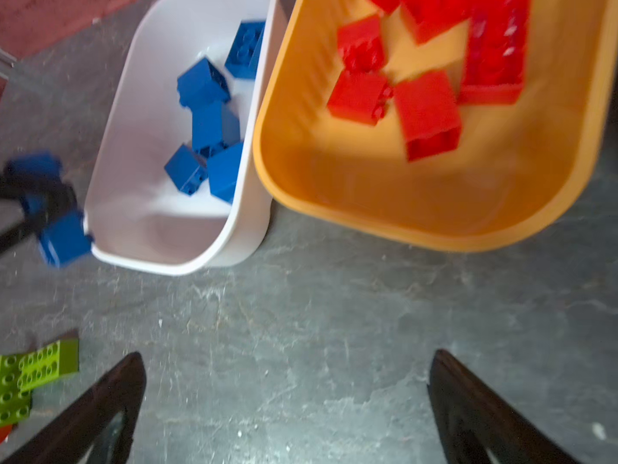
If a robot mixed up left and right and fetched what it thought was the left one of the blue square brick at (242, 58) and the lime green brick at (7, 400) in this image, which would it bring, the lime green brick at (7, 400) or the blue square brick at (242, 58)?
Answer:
the blue square brick
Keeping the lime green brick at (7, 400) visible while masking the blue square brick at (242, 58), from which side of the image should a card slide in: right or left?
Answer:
right
